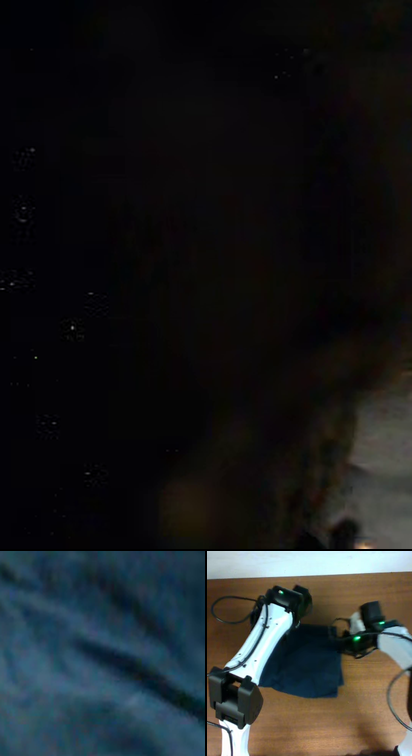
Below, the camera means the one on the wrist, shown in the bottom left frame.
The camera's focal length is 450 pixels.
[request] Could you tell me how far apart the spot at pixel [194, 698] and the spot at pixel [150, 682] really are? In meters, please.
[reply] 0.016 m
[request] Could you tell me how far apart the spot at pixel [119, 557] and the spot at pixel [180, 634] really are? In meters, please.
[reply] 0.032 m
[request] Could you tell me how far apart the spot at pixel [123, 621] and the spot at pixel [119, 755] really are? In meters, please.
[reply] 0.055 m
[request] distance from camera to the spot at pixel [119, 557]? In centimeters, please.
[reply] 14.6 cm
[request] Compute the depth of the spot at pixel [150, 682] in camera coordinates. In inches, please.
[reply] 6.2 in
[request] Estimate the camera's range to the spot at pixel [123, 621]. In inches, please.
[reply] 6.0 in
